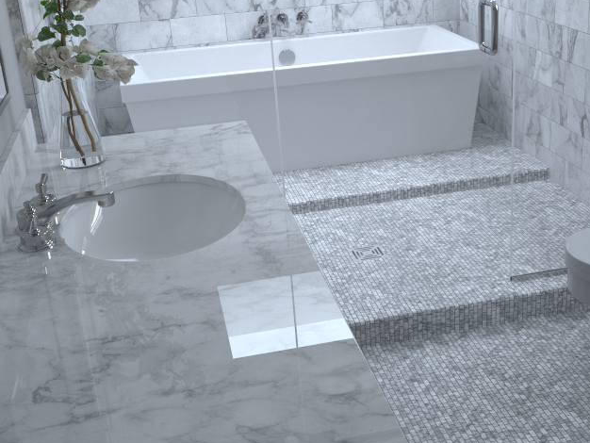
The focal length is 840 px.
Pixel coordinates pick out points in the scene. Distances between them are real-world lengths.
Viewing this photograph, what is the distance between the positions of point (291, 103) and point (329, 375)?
14.9 ft

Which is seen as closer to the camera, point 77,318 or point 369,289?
point 77,318

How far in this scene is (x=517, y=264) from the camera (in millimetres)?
4999

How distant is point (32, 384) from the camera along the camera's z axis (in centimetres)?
130

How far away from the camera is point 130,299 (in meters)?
1.53

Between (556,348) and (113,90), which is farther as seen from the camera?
(113,90)

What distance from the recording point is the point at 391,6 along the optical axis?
6.47 meters

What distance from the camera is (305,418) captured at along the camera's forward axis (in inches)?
45.6

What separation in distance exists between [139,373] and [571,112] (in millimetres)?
4897

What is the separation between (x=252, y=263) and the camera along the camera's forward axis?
5.35 ft

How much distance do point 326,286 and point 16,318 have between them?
0.55 meters

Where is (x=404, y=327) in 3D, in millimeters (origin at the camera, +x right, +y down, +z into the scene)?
(391, 377, 2971)

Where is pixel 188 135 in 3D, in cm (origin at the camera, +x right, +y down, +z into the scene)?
(-31, -26, 249)

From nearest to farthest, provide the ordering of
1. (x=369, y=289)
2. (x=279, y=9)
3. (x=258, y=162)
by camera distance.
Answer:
(x=258, y=162) < (x=369, y=289) < (x=279, y=9)

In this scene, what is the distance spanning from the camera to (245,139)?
2412 mm

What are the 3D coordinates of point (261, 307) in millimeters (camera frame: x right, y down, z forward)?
(-57, 149, 1461)

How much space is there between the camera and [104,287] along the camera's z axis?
1.58 metres

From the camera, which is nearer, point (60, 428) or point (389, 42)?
point (60, 428)

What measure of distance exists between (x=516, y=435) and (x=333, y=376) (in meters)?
1.40

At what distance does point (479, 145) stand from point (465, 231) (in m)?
1.11

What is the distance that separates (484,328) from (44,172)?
164 cm

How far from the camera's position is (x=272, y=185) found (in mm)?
2034

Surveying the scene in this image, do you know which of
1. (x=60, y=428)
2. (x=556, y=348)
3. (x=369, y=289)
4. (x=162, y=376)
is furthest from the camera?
(x=369, y=289)
